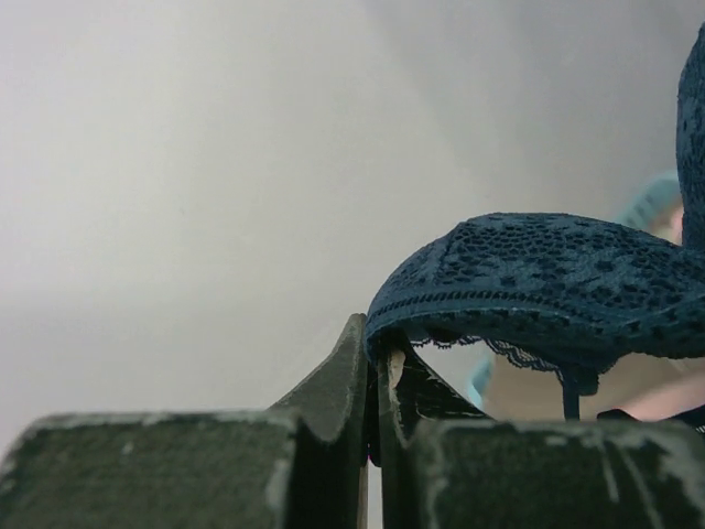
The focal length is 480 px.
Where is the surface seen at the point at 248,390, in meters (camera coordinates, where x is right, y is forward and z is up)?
(-0.095, 0.444, -0.116)

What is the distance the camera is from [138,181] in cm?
38.7

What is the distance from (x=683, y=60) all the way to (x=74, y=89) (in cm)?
53.2

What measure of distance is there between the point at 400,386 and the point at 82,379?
41.1cm

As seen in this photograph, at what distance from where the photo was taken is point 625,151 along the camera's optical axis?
44.9cm

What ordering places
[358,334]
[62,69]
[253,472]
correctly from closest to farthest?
[253,472]
[358,334]
[62,69]

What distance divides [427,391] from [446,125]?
367 millimetres

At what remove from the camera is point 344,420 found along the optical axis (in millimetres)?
73

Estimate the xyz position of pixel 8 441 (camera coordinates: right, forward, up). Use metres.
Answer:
(-0.288, 0.415, -0.149)

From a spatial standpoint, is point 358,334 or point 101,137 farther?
point 101,137

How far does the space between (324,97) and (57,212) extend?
8.95 inches

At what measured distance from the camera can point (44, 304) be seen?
0.395 meters

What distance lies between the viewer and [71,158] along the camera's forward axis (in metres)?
0.375

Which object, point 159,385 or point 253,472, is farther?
point 159,385

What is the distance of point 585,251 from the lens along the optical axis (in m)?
0.097

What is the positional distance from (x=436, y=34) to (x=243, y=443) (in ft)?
1.387

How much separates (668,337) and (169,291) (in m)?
0.391

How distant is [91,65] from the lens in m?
0.362

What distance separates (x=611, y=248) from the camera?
0.096 m

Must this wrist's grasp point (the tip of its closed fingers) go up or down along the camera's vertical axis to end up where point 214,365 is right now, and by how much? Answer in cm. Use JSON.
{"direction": "down", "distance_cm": 7.1}

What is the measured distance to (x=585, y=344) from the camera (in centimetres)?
8.9

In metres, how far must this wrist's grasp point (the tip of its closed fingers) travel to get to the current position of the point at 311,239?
0.278

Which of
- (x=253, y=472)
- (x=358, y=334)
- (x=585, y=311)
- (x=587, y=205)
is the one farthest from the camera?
(x=587, y=205)

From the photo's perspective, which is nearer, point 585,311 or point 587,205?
point 585,311

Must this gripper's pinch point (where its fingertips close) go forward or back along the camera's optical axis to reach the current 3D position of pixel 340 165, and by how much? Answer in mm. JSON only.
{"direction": "forward", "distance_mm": 260}

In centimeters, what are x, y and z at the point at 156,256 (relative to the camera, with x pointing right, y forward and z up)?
(-16.0, 40.2, 0.7)

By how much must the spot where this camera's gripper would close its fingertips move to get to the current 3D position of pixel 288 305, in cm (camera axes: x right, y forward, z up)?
(-6.4, 28.3, -1.8)
